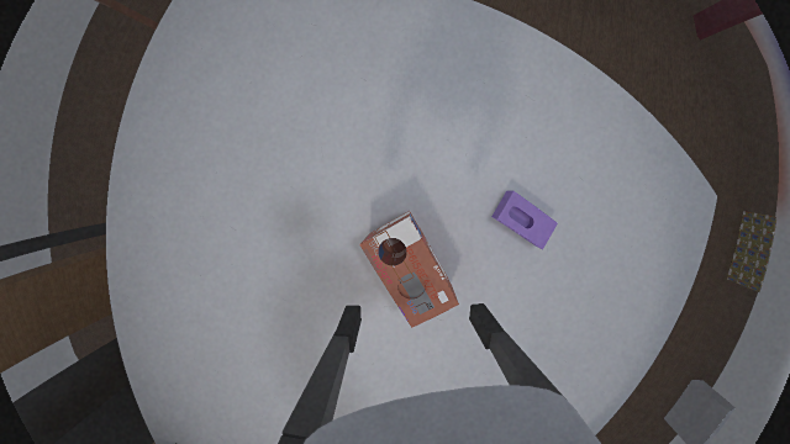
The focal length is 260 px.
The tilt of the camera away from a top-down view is 9 degrees.
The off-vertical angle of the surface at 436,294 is 90 degrees.
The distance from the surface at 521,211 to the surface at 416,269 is 13 cm.
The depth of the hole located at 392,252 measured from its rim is 4 cm.
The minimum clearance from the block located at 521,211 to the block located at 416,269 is 7 cm.
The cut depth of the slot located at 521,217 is 1 cm.
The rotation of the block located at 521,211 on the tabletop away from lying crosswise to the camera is 30 degrees.
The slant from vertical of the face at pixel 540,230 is 89 degrees.
